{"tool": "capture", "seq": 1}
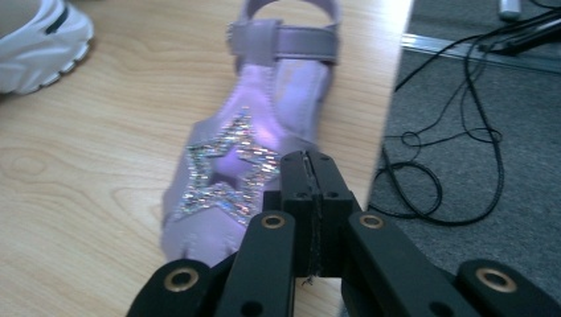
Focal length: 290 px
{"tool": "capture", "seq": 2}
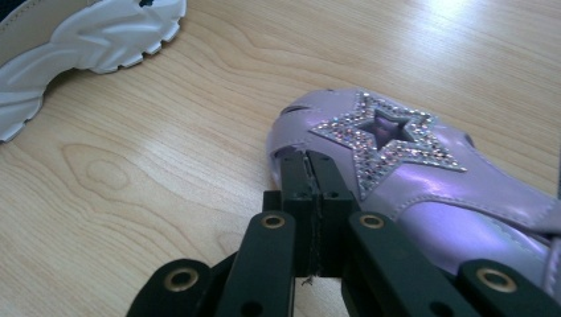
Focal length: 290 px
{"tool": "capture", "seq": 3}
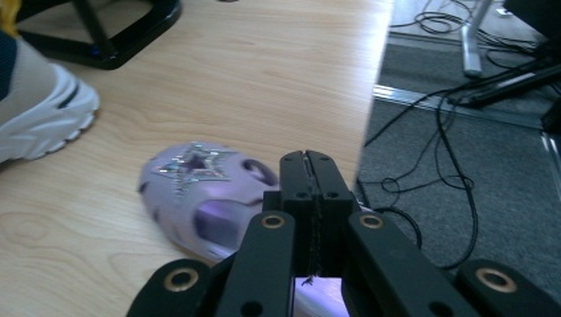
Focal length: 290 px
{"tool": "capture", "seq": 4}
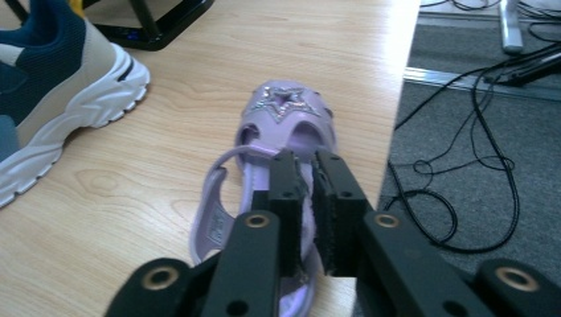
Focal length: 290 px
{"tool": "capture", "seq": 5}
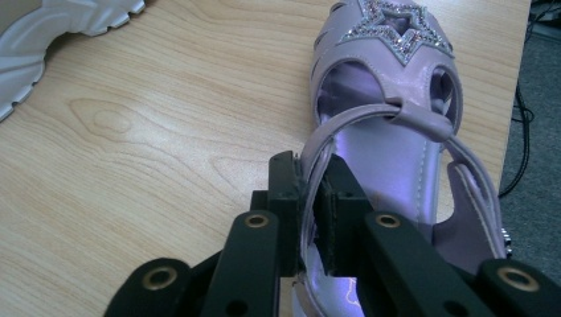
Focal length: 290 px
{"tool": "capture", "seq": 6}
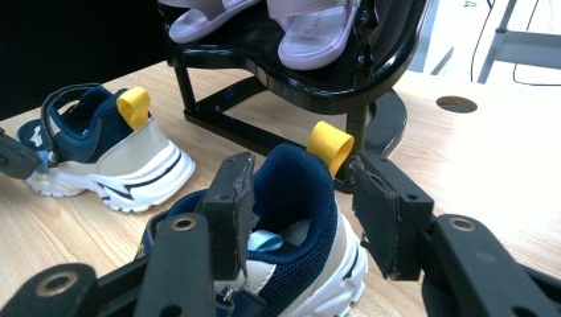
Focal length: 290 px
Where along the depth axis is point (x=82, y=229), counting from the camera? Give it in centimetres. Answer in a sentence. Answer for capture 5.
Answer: The camera sees point (x=82, y=229) at a depth of 14cm.
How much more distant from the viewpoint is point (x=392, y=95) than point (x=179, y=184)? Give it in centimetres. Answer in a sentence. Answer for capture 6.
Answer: Behind point (x=179, y=184), at a greater camera distance, sits point (x=392, y=95), by 11cm.
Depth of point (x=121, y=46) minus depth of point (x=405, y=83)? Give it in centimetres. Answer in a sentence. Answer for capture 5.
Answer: Along the optical axis, point (x=121, y=46) is offset behind point (x=405, y=83) by 10cm.
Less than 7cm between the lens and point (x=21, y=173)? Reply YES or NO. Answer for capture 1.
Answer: NO
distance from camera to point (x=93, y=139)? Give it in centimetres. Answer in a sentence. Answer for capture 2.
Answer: In camera coordinates, point (x=93, y=139) has a depth of 15cm.
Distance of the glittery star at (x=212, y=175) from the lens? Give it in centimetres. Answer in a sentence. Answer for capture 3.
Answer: The glittery star at (x=212, y=175) sits 16cm from the camera.
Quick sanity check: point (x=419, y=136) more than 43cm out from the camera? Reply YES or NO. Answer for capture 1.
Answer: YES
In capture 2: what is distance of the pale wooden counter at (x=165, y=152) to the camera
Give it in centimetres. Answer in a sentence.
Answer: The distance between the lens and the pale wooden counter at (x=165, y=152) is 15cm.
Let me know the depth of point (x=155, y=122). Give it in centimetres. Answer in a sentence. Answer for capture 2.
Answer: Point (x=155, y=122) sits 16cm from the camera.
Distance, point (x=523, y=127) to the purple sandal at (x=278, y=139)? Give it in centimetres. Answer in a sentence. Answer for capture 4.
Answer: The Euclidean distance from point (x=523, y=127) to the purple sandal at (x=278, y=139) measures 117cm.
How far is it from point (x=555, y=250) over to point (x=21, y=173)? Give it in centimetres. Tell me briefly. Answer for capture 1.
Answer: Straight-line distance, point (x=555, y=250) to point (x=21, y=173): 102cm.
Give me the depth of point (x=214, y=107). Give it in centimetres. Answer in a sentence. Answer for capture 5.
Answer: The photo places point (x=214, y=107) at a depth of 17cm.
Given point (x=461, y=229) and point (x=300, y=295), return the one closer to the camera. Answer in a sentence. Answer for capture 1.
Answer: Comparing point (x=461, y=229) with point (x=300, y=295), the nearer to the camera is point (x=300, y=295).
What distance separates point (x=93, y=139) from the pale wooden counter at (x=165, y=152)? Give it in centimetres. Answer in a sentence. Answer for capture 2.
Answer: Going straight from point (x=93, y=139) to the pale wooden counter at (x=165, y=152) covers 4cm.
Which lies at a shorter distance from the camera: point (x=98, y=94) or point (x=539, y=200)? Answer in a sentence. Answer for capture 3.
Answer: When point (x=98, y=94) and point (x=539, y=200) are compared by distance to the camera, the closer is point (x=98, y=94).
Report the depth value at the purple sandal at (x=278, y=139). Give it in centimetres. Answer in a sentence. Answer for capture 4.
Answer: The purple sandal at (x=278, y=139) is at a depth of 17cm.
